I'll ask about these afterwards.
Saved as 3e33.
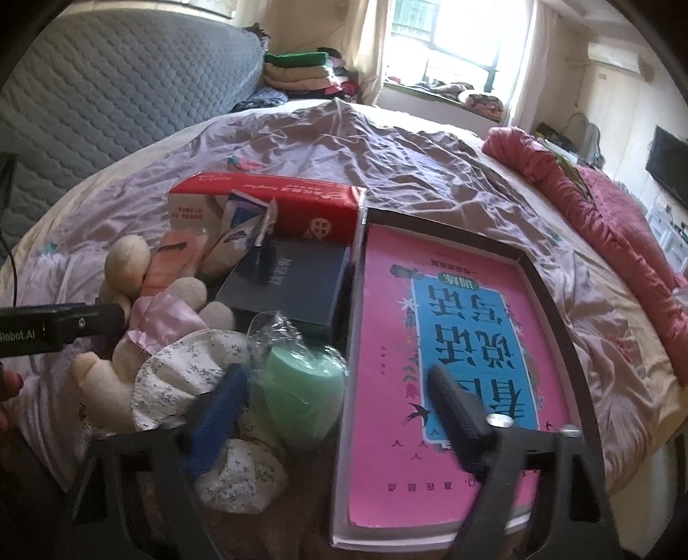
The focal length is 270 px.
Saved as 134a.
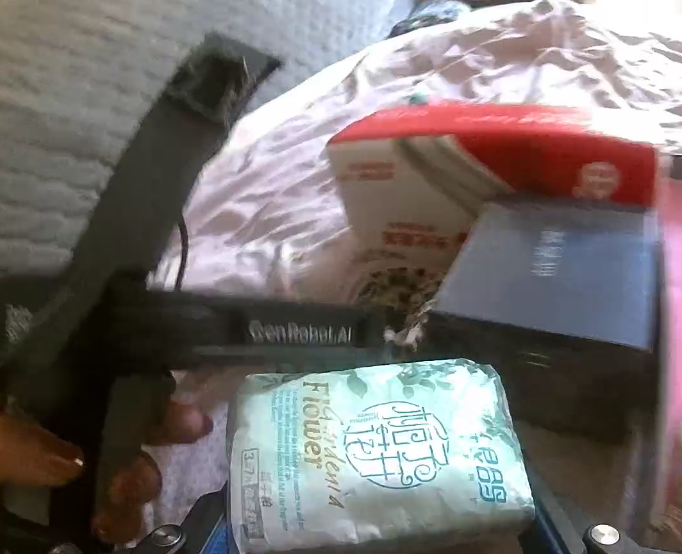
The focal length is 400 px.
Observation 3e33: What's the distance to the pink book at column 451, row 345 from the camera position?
20.3 cm.

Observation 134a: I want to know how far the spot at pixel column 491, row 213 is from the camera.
15.5 cm.

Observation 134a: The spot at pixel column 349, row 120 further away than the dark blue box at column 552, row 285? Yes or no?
Yes.

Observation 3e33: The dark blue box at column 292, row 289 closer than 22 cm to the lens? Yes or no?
Yes.

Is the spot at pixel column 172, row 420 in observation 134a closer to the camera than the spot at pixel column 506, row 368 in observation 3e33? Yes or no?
Yes.

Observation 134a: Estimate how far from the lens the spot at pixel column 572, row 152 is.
14.2 cm.

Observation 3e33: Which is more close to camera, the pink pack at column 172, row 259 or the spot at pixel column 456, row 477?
The spot at pixel column 456, row 477.

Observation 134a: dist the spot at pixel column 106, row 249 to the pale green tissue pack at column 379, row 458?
8.3 cm.

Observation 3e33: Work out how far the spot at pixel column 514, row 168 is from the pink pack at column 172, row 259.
117.4 cm.

